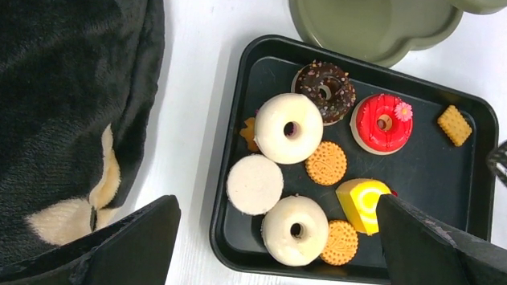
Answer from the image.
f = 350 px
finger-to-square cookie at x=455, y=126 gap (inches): 15
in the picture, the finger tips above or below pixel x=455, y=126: below
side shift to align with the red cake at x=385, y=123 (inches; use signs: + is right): 5
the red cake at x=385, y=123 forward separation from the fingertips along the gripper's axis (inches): 8
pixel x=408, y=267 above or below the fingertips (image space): below
